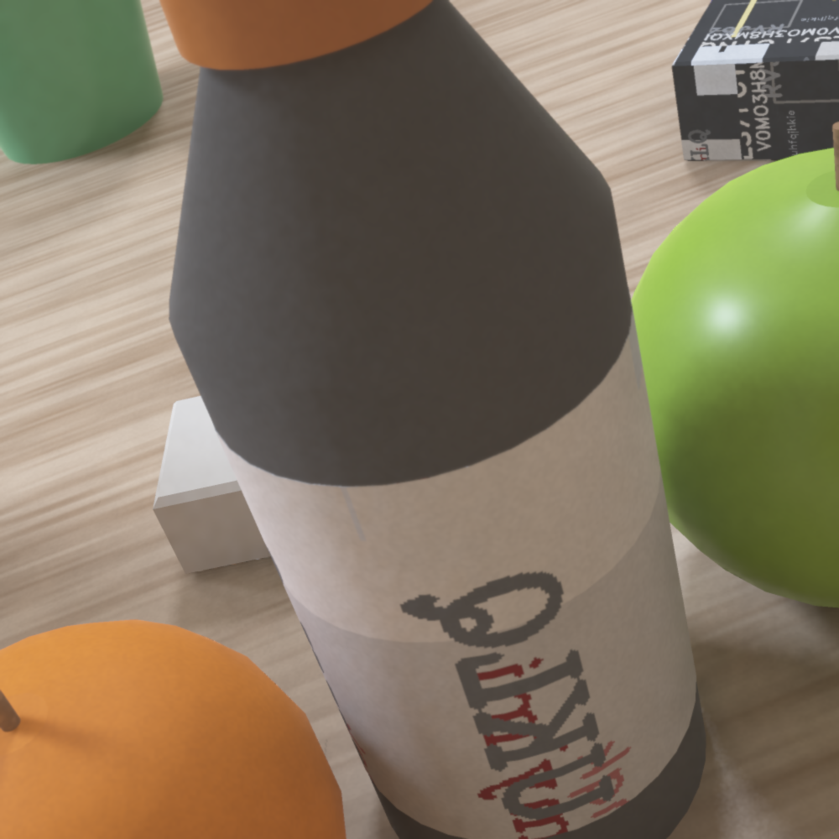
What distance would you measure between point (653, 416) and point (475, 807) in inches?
2.53

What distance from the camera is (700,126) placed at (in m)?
0.340

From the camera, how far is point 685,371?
0.622 ft

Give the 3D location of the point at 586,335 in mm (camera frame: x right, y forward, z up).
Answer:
(18, 141, 9)

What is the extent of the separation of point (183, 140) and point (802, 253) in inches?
12.01

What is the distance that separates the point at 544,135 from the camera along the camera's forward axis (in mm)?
140

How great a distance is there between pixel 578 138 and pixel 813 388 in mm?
213

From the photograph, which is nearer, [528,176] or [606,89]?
[528,176]

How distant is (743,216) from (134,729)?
0.114 meters

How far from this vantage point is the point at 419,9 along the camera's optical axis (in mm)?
126

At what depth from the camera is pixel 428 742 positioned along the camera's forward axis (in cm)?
17.1

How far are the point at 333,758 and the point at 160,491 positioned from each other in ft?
0.220

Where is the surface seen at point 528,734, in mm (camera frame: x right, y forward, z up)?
(14, 167, -41)

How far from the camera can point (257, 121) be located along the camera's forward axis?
129 mm

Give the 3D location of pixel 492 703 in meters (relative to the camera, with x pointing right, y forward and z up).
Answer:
(0.009, 0.163, -0.036)

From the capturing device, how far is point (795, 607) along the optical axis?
221mm

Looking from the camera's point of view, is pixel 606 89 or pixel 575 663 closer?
pixel 575 663

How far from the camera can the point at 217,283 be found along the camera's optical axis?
137mm

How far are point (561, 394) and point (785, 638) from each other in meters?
0.097

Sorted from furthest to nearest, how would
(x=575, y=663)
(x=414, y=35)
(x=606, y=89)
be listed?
1. (x=606, y=89)
2. (x=575, y=663)
3. (x=414, y=35)

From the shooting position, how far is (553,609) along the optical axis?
156mm

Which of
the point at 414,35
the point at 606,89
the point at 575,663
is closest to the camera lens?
the point at 414,35
